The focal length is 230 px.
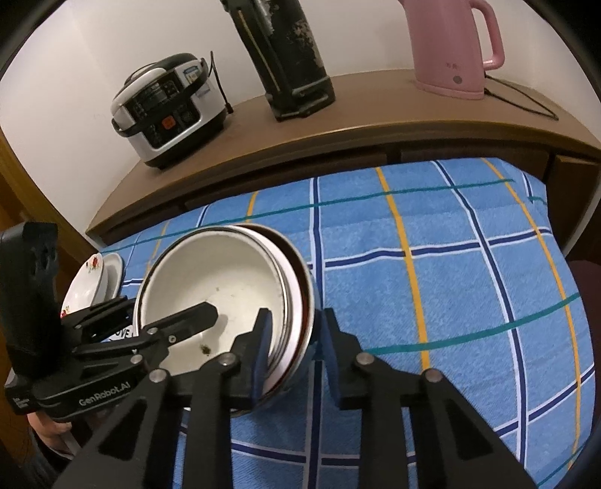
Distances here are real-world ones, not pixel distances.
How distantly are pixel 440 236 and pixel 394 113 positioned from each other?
0.188m

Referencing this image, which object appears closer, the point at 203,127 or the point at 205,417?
the point at 205,417

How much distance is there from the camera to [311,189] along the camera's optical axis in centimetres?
26.3

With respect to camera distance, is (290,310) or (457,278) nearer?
(290,310)

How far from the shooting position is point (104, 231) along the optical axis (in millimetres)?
423

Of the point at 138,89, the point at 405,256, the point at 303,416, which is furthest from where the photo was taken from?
the point at 138,89

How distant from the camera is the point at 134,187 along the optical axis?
414 millimetres

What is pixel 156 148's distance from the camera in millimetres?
332

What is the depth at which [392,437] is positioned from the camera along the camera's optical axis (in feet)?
0.136

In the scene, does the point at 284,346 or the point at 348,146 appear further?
the point at 348,146

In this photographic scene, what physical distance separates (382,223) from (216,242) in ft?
0.483

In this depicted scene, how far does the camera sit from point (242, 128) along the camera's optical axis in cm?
36.5

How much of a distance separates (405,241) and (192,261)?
172 mm

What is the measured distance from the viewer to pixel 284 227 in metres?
0.238

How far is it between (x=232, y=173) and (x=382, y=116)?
223 mm

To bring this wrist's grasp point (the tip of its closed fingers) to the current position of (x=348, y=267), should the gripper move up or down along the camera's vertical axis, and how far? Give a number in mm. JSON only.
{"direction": "up", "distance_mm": 28}

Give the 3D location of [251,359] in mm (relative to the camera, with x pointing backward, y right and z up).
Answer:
(-77, -15, -37)

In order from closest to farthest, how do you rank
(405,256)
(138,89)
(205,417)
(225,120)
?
(205,417) → (405,256) → (138,89) → (225,120)

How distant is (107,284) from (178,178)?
0.209 meters

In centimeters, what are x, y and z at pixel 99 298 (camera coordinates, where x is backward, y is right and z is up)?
(-25.0, -29.0, -6.1)

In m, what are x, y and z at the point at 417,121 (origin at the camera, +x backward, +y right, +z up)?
(-0.220, 0.156, 0.170)

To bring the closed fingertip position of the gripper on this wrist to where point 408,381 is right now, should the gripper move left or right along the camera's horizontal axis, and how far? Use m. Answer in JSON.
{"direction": "right", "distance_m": 0.040}

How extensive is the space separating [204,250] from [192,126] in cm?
31.8

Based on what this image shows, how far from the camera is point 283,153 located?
0.280m

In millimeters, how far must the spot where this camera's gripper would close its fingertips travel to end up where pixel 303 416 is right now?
75

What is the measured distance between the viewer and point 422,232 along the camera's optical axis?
0.183 m

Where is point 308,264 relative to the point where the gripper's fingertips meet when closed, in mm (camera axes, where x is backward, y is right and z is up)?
(-74, 13, 30)
